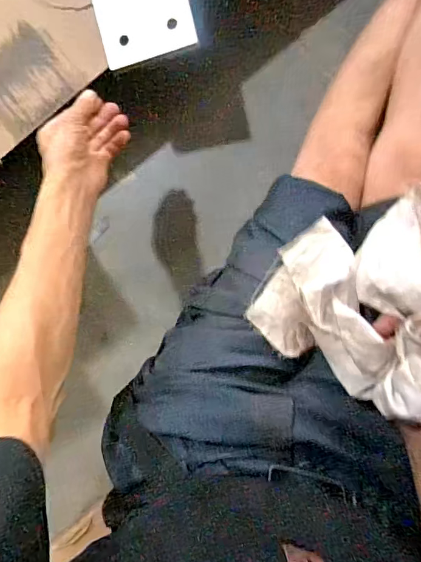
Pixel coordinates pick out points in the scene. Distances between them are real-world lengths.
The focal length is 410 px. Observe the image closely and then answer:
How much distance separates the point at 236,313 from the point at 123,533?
0.759ft

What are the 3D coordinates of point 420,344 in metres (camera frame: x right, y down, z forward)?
(0.173, 0.053, 0.332)

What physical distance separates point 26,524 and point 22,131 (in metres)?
0.486

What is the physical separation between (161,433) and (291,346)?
0.160m

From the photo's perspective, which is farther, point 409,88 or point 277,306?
point 409,88

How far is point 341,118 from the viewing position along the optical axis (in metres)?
0.507

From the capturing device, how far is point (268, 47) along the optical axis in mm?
628

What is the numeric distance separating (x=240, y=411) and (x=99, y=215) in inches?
16.70

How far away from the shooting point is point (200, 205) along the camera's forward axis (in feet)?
2.294

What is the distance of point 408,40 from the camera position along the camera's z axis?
1.663 feet

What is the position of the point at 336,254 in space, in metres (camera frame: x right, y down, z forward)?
(0.137, -0.028, 0.448)

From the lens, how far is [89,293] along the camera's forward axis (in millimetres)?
702

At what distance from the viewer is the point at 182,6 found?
0.524 meters

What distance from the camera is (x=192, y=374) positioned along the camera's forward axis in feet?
1.413

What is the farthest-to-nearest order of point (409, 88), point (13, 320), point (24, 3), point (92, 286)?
point (92, 286) > point (24, 3) > point (409, 88) > point (13, 320)

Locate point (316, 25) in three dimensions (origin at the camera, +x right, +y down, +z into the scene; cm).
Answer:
(15.6, -37.4, 62.1)

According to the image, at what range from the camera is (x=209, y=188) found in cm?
69.3

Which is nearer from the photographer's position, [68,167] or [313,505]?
[313,505]

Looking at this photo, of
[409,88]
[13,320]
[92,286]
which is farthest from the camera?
[92,286]

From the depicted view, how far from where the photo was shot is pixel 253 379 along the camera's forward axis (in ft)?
1.361

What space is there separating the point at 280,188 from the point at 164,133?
0.884ft

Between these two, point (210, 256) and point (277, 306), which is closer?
point (277, 306)

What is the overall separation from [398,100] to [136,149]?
38.3cm
